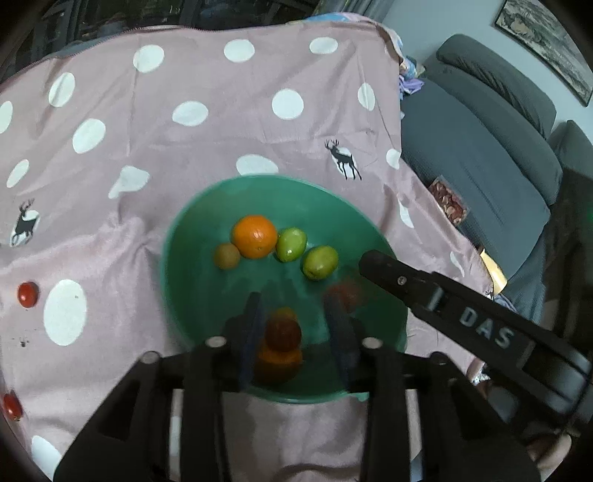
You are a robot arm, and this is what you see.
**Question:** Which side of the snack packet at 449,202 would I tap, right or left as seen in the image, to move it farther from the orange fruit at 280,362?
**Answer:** left

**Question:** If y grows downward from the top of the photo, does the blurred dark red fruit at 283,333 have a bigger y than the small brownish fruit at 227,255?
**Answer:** yes

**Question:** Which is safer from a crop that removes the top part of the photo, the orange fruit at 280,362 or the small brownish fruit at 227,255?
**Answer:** the orange fruit

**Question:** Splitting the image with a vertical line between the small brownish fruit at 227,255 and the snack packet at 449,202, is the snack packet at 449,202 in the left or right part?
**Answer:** right

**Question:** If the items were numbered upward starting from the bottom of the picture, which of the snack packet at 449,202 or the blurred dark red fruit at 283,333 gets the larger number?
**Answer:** the snack packet

